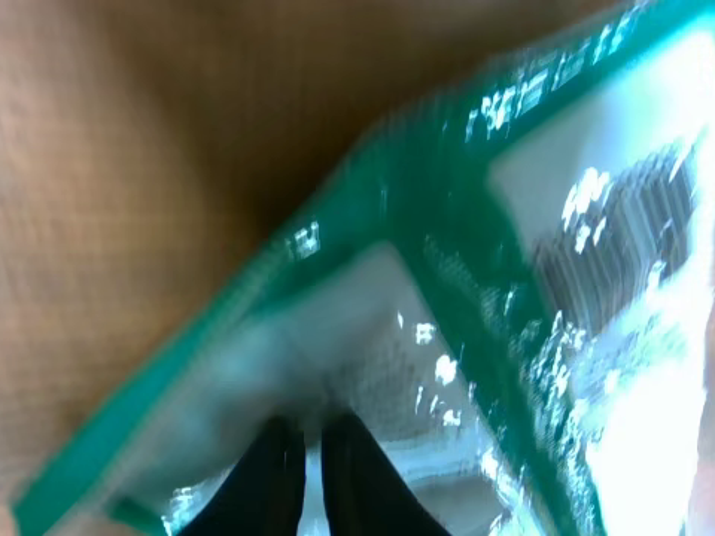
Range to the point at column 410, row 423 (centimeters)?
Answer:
10.3 cm
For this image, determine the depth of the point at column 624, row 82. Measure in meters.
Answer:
0.096 m
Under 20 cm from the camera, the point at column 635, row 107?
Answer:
yes
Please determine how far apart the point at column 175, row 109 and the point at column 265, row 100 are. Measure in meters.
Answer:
0.012 m
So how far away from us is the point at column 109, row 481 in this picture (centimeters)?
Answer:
7.6 cm
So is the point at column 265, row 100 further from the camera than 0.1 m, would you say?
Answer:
no
